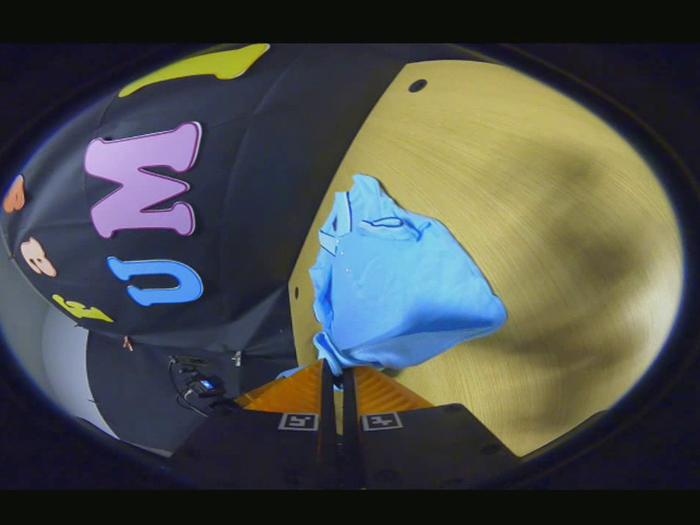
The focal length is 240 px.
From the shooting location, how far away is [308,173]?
0.542m

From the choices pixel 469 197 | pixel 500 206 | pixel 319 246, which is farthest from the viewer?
pixel 319 246

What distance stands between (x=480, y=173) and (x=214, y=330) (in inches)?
42.66

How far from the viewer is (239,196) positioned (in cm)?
50.0

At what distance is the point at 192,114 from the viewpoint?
0.270 meters

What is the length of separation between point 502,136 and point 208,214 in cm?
60.7

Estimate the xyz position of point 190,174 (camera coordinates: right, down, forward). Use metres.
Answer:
(-0.339, -0.220, 0.381)

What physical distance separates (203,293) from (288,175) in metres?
0.571

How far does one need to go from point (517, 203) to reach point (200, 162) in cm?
53.7

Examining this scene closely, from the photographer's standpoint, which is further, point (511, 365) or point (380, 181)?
point (380, 181)

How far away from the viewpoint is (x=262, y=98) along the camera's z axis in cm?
31.8

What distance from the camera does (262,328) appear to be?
992 mm

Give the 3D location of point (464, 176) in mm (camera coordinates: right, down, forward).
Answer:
(126, -106, 216)

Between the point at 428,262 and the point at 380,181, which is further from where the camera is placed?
the point at 380,181

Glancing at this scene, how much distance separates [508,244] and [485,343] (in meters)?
0.101

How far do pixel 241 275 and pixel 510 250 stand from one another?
786mm

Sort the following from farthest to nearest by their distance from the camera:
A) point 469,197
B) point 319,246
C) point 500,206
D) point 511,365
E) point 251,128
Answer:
1. point 319,246
2. point 251,128
3. point 469,197
4. point 500,206
5. point 511,365

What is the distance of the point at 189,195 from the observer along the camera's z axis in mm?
422

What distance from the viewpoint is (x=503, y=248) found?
6.79 inches

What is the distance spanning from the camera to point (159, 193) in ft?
1.215

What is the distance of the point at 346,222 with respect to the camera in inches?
17.76

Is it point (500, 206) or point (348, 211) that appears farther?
point (348, 211)

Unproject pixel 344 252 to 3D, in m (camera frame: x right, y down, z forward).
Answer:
(-0.010, -0.022, 0.450)
